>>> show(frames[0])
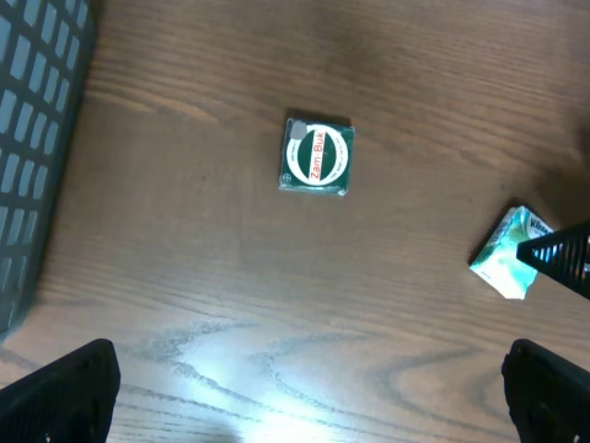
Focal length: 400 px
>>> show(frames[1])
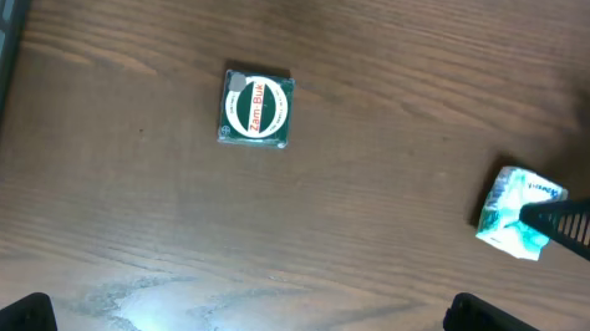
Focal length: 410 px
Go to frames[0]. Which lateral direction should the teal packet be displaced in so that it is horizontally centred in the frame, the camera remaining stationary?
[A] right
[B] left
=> B
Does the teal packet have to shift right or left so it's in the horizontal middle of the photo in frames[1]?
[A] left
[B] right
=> A
